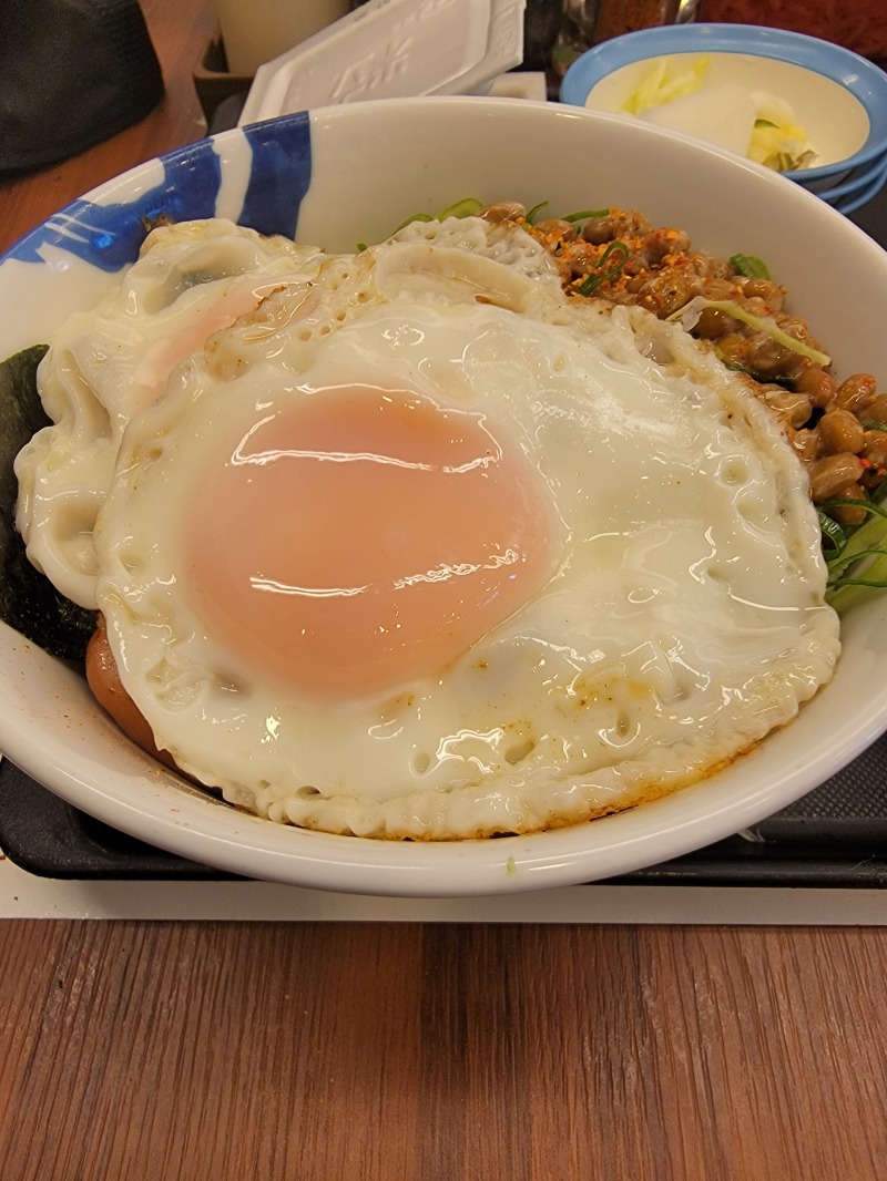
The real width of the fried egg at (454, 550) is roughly 0.108 m.
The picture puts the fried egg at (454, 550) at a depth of 0.156 m.
